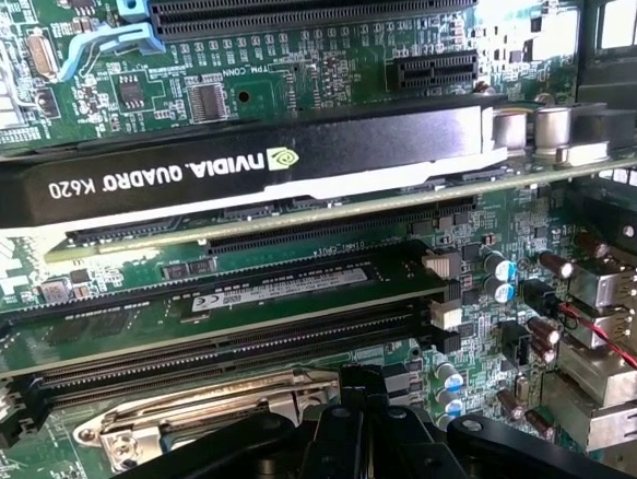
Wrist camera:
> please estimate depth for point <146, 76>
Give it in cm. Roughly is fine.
Somewhere near 12 centimeters.
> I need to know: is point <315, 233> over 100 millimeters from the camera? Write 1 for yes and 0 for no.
1
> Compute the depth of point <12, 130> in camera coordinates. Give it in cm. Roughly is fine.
Approximately 12 centimeters.
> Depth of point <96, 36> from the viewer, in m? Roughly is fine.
That's 0.10 meters.
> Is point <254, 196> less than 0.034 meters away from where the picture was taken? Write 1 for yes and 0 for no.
0
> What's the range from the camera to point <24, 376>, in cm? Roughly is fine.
14 centimeters from the camera.
